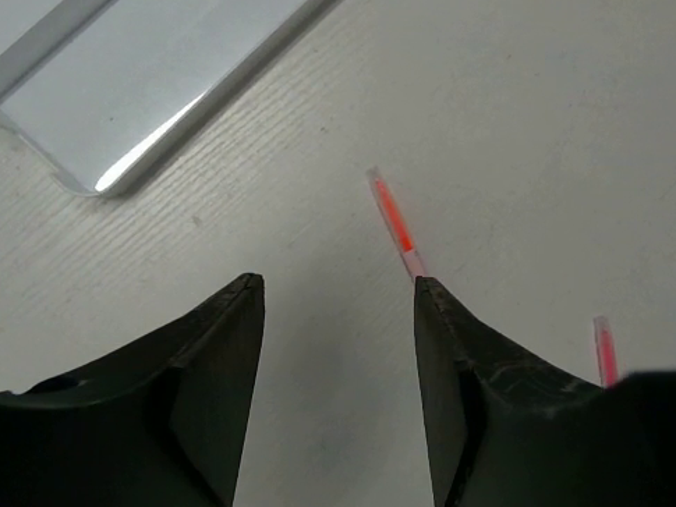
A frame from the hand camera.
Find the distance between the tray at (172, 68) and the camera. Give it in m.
Looks like 0.300 meters.
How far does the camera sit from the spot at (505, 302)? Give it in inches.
13.6 inches or so.
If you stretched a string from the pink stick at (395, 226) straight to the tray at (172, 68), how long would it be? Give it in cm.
15.5 centimeters or so.
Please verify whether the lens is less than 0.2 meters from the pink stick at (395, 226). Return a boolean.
false
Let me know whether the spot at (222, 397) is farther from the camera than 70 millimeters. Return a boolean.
true
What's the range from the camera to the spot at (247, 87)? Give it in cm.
31.1 centimeters from the camera.
